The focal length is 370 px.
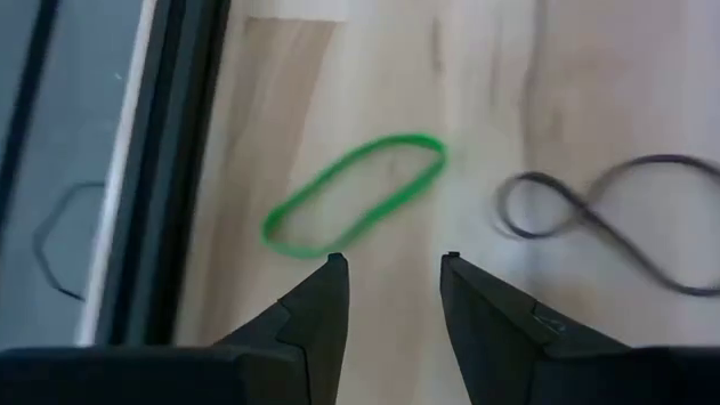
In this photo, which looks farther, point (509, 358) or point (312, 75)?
point (312, 75)

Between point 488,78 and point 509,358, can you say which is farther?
point 488,78

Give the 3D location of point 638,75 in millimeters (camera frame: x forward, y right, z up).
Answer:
(139, 106, 48)

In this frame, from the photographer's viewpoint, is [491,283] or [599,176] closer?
[491,283]

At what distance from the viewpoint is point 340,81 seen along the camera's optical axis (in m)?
0.152

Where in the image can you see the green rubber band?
[354,194]

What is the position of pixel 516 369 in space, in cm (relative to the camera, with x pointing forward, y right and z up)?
(6.4, 2.7, -2.9)

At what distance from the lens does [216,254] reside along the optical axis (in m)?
0.148

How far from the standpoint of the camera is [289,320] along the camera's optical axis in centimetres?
6.7

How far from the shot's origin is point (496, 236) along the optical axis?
0.137 metres

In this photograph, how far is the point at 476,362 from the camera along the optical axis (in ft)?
0.263

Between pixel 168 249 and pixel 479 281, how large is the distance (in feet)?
0.381

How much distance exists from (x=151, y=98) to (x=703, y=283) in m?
0.213

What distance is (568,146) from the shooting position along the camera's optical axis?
0.138 meters

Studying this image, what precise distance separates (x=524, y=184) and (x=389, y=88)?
64 millimetres

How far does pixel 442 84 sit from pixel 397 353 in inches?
4.12

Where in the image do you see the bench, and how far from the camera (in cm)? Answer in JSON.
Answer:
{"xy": [565, 88], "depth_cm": 14.2}

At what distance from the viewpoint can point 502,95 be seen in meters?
0.144

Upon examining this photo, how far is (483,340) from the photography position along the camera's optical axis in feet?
0.251
